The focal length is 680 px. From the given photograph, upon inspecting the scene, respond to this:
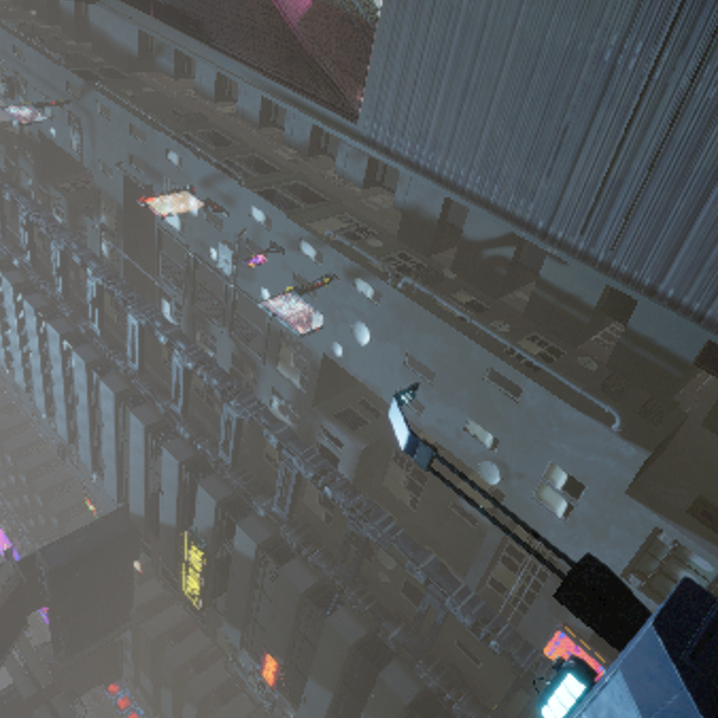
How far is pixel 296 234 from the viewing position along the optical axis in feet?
84.9

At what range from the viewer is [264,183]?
2765cm

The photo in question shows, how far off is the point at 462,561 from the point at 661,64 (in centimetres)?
2001

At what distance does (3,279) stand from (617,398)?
3746 centimetres

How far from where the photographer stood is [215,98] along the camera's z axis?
95.0 ft

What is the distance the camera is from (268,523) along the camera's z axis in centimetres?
3051

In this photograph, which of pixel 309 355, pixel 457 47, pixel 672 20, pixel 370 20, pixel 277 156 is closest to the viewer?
pixel 672 20

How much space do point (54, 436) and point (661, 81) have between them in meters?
47.9

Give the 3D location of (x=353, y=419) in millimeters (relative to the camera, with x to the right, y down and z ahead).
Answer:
(-288, 2582, 29134)

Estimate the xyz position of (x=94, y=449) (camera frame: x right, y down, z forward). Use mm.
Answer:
(-16383, 5552, 41421)

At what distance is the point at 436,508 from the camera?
27.9m

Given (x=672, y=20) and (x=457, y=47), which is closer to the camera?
(x=672, y=20)

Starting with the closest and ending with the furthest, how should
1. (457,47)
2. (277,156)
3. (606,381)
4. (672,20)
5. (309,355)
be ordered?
(672,20)
(457,47)
(606,381)
(309,355)
(277,156)

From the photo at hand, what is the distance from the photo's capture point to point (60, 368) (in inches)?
1579

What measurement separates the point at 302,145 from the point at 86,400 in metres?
21.5

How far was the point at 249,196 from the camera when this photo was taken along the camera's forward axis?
27.1 meters

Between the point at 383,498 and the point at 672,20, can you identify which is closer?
the point at 672,20

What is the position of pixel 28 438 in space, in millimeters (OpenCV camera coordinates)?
(-31978, 7662, 64585)

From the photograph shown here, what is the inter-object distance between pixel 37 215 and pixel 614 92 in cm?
3375

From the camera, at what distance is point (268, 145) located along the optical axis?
115ft

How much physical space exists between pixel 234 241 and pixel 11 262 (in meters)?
23.1

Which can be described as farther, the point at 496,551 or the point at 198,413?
the point at 198,413

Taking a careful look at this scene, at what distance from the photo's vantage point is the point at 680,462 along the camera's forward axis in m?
21.4
